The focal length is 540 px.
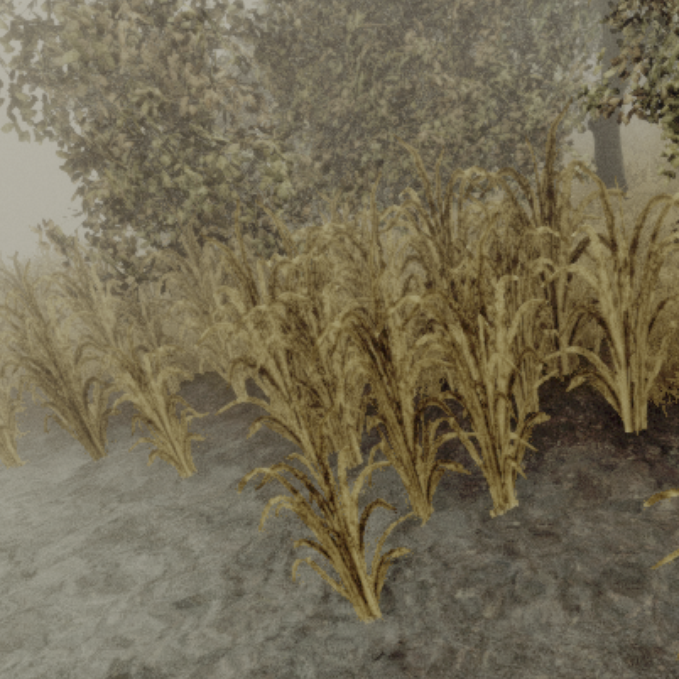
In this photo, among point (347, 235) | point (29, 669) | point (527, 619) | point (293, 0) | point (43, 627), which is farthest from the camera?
point (293, 0)

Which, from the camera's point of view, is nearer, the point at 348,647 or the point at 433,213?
the point at 348,647

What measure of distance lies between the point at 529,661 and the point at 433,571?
74cm

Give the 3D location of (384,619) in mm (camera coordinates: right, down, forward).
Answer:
(235, 1460, 2638)

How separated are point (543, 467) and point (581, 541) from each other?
742 millimetres

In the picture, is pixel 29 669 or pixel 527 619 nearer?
pixel 527 619

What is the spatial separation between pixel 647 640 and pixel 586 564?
50 centimetres

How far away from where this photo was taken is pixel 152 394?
14.5 feet

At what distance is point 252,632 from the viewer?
9.23 ft

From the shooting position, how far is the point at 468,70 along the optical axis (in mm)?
8660

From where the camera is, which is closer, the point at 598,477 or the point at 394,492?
the point at 598,477

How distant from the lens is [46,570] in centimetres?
397

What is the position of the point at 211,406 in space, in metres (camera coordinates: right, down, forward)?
(-1.44, 0.80, 6.20)

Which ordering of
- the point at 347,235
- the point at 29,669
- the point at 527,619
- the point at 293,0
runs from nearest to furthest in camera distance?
the point at 527,619 → the point at 29,669 → the point at 347,235 → the point at 293,0

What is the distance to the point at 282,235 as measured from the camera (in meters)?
4.17

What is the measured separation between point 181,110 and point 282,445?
372cm

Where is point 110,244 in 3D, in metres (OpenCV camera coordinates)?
(-2.69, -1.07, 6.77)

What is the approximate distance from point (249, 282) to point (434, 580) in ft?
7.66

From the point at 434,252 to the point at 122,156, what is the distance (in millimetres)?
3582

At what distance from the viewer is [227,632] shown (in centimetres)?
287

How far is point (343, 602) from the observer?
2.83m

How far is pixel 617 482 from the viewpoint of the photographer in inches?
123

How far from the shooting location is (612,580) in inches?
96.8
